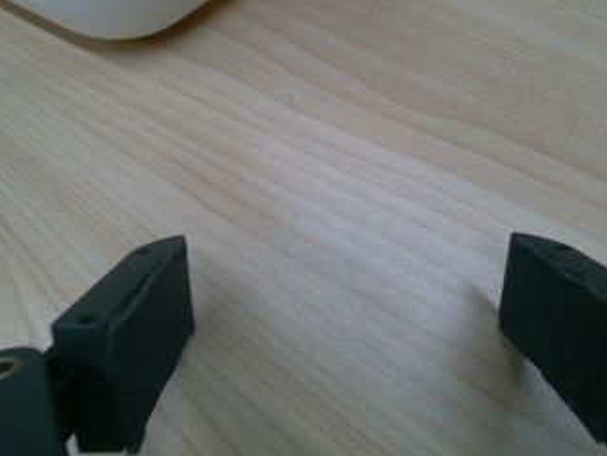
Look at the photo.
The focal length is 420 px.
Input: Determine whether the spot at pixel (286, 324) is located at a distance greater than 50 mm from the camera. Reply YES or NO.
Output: YES
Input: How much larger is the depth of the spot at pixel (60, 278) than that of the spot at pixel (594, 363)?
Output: Around 49 mm, I think.
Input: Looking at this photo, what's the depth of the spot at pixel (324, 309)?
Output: Approximately 107 mm.
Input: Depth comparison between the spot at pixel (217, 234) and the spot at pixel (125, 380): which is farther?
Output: The spot at pixel (217, 234) is the more distant one.
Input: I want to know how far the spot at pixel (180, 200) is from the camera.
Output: It's roughly 123 mm from the lens.
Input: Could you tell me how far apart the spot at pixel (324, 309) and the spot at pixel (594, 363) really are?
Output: Somewhere around 59 mm.
